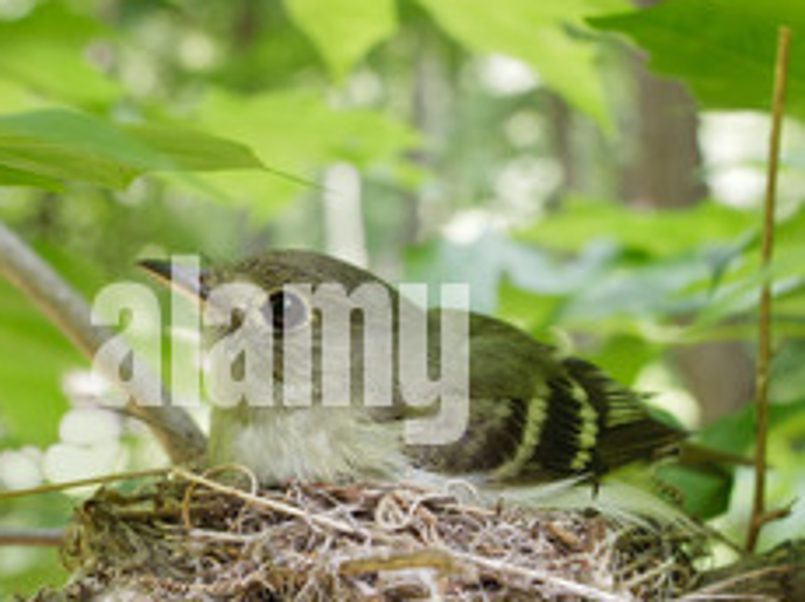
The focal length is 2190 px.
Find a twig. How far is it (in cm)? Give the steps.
Position in the image: (768, 295)
Opposite edges: (754, 547), (782, 29)
Apparent span = sqrt((782 - 754)^2 + (547 - 29)^2) = 519 px
Actual span: about 9.1 cm
Distance = focal length * actual span / apparent span = 2190 * 9.1 / 519 = 38.4 cm
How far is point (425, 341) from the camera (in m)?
0.507
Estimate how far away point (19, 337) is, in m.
0.491
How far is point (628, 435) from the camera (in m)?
0.475
